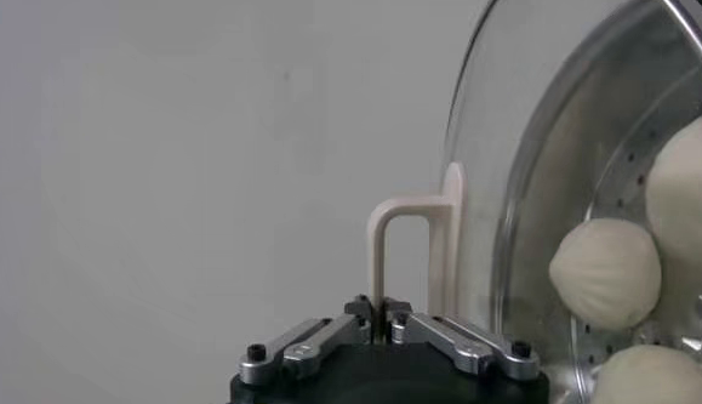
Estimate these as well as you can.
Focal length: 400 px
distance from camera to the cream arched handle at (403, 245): 20.1 inches
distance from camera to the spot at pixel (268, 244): 20.3 inches
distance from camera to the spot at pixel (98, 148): 20.5 inches
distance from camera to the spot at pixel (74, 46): 20.0 inches
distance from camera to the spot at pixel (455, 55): 19.1 inches
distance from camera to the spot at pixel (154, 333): 21.2 inches
